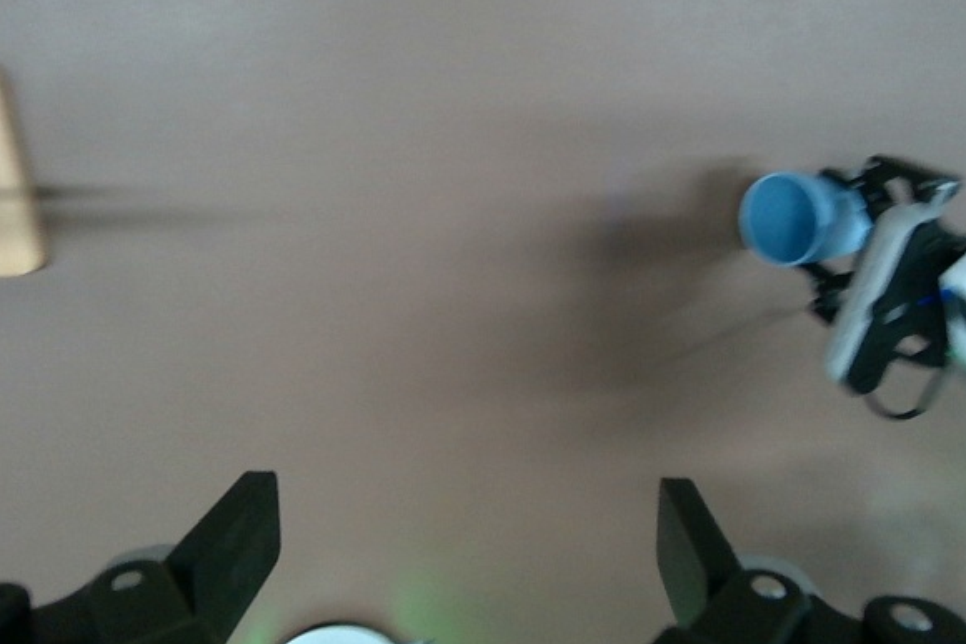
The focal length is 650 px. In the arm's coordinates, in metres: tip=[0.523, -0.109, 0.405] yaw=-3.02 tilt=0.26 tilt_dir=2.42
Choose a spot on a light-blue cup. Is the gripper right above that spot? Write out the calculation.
Light-blue cup: pixel (798, 217)
Going straight down, the gripper lands at: (413, 214)
Error right in the image ≈ 0.303 m
Error up in the image ≈ -0.002 m
Image right, in the arm's axes = (cos(yaw), sin(yaw)) = (cos(-3.02), sin(-3.02)) = (-0.993, -0.121)
Image up, in the arm's axes = (-sin(yaw), cos(yaw)) = (0.121, -0.993)
Move = error right × image right + error up × image up = 0.303 × (-0.993, -0.121) + (-0.002) × (0.121, -0.993) = (-0.301, -0.035) m
Goal = tip + move = (0.523, -0.109) + (-0.301, -0.035) = (0.222, -0.144) m
Length of the move = √((-0.301)² + (-0.035)²) = 0.303 m
Lined up (within 0.02 m)? 0.303 ≥ 0.02, so no
